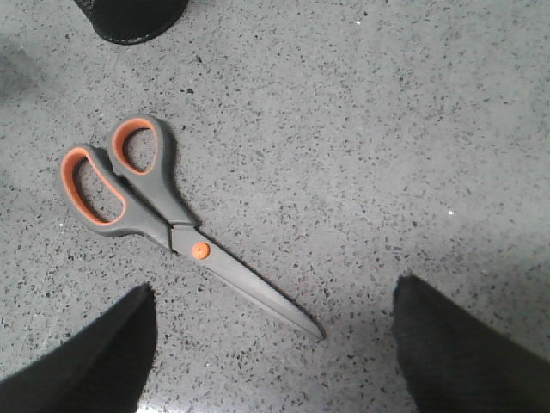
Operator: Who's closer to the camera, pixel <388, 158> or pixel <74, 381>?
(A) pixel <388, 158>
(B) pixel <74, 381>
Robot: (B)
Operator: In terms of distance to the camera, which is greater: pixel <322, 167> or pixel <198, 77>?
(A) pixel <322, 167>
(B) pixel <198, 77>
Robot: (B)
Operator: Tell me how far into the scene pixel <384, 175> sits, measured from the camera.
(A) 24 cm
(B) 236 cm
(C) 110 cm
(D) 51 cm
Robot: (A)
